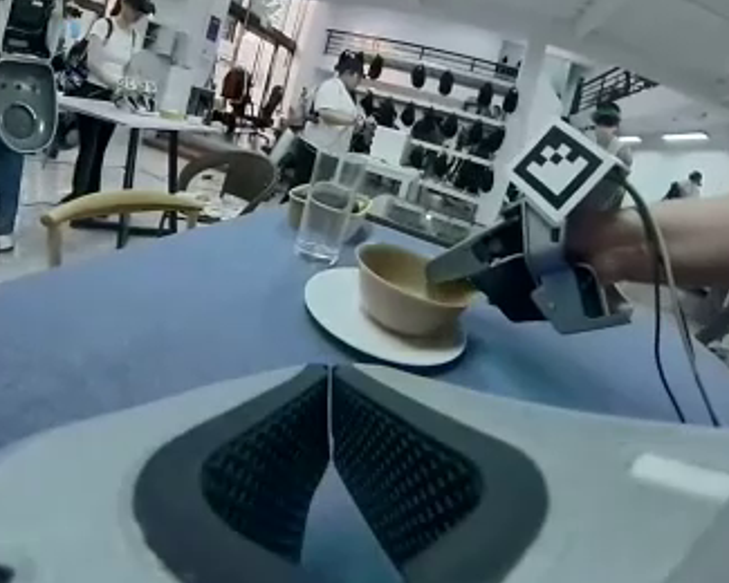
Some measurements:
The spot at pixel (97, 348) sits 18.1 centimetres from the camera.
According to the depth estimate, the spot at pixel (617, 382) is 34.0 centimetres from the camera.
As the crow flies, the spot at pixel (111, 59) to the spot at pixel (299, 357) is 221.5 centimetres.
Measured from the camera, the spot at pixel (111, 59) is 132.2 centimetres away.
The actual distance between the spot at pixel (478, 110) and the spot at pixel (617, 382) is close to 349.5 centimetres.
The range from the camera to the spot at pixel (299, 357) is 24.9 centimetres.
